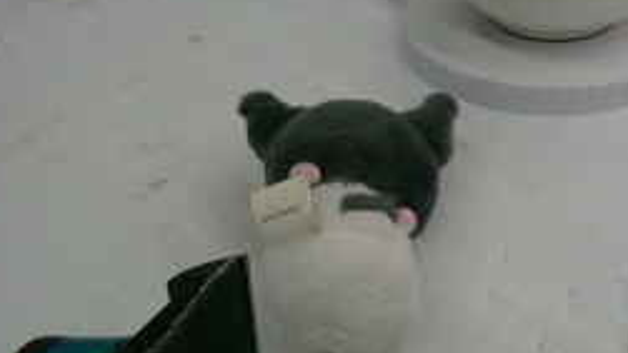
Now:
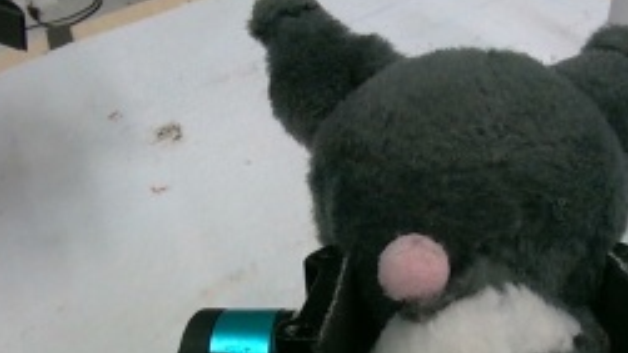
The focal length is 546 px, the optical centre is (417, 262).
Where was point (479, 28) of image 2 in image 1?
out of view
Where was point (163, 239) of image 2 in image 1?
out of view
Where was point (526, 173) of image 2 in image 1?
moved
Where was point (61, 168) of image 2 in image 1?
out of view
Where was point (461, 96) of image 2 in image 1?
moved
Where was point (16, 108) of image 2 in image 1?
out of view
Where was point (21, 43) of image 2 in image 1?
out of view
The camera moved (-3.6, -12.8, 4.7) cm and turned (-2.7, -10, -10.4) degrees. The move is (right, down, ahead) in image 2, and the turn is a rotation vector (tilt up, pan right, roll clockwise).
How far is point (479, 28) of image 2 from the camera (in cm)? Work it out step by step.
Match in image 1: out of view, so can't triangulate
Estimated depth ~ 40.5 cm
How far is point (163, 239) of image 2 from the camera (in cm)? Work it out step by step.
Match in image 1: out of view, so can't triangulate
Estimated depth ~ 29.2 cm
